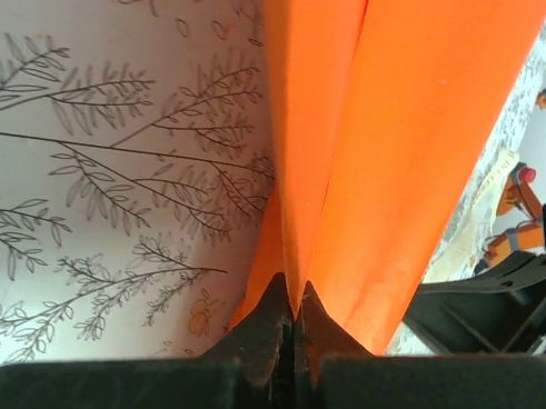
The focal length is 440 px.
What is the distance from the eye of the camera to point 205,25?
0.486 feet

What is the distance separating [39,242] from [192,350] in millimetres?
91

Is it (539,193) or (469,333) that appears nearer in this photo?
(469,333)

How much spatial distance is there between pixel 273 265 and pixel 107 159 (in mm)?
95

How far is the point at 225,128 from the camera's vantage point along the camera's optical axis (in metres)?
0.169

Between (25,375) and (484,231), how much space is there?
0.681 meters

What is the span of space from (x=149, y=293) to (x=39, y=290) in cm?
4.1

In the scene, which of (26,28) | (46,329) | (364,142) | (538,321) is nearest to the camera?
(26,28)

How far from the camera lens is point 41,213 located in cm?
12.4

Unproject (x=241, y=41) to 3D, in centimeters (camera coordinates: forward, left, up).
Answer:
(16.3, 1.1, 5.9)

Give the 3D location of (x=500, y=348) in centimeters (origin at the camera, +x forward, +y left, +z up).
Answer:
(26.5, -14.5, -9.1)

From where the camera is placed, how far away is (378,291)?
0.781 ft

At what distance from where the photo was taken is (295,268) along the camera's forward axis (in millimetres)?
127

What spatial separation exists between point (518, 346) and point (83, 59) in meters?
0.278

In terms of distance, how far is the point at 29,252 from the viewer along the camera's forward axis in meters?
0.124

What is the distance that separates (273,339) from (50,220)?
78mm

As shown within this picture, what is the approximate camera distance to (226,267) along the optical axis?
194 mm

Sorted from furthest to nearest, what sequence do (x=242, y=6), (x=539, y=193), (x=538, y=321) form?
(x=539, y=193)
(x=538, y=321)
(x=242, y=6)

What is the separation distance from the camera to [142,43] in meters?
0.133

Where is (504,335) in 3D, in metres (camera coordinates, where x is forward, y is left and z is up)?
(0.268, -0.149, -0.084)

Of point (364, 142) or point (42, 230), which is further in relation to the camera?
point (364, 142)

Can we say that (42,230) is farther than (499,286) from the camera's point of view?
No

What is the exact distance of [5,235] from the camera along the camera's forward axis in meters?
0.118
